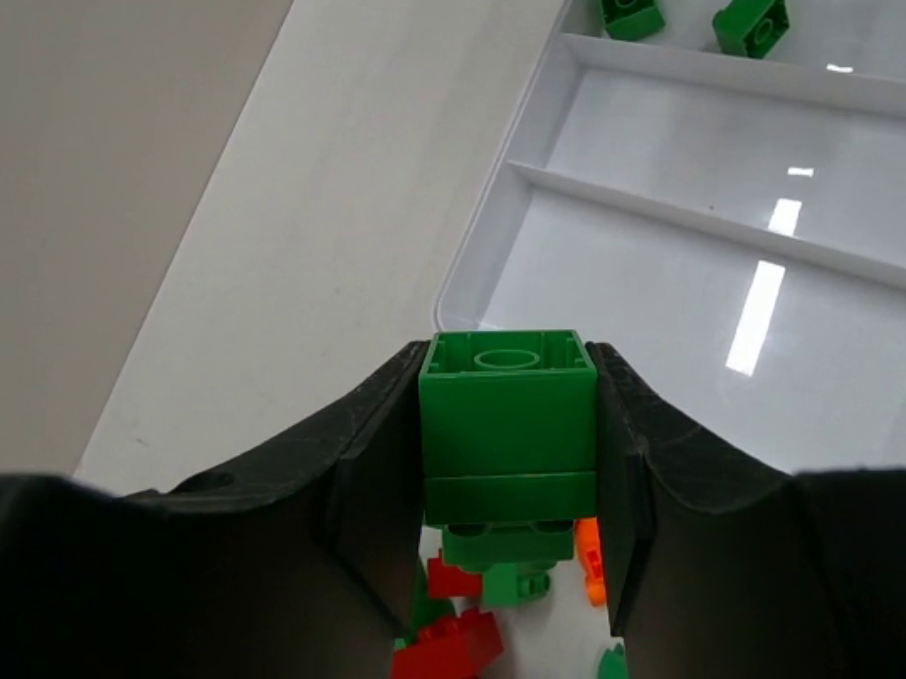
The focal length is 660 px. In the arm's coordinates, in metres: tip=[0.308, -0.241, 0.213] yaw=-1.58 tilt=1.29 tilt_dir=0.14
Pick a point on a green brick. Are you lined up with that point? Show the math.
Green brick: at (508, 397)
Where the gripper would land, going straight down: (508, 356)
Error right in the image ~ 0.014 m
Error up in the image ~ -0.015 m
Image right, in the arm's axes = (cos(yaw), sin(yaw)) = (cos(-1.58), sin(-1.58)) = (-0.009, -1.000)
Image up, in the arm's axes = (-sin(yaw), cos(yaw)) = (1.000, -0.009)
Move = error right * image right + error up * image up = 0.014 * (-0.009, -1.000) + (-0.015) * (1.000, -0.009) = (-0.015, -0.014) m
Goal = tip + move = (0.308, -0.241) + (-0.015, -0.014) = (0.293, -0.255) m
Length of the move = sqrt((-0.015)**2 + (-0.014)**2) = 0.021 m
Lined up (within 0.02 m)? 0.021 >= 0.02, so no
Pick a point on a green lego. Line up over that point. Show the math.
Green lego: at (752, 24)
Where the gripper would land, going straight down: (508, 356)
Error right in the image ~ 0.048 m
Error up in the image ~ 0.199 m
Image right, in the arm's axes = (cos(yaw), sin(yaw)) = (cos(-1.58), sin(-1.58)) = (-0.009, -1.000)
Image up, in the arm's axes = (-sin(yaw), cos(yaw)) = (1.000, -0.009)
Move = error right * image right + error up * image up = 0.048 * (-0.009, -1.000) + 0.199 * (1.000, -0.009) = (0.199, -0.050) m
Goal = tip + move = (0.308, -0.241) + (0.199, -0.050) = (0.507, -0.291) m
Length of the move = sqrt(0.199**2 + (-0.050)**2) = 0.205 m
Lined up before the move (within 0.02 m)? 0.205 >= 0.02, so no
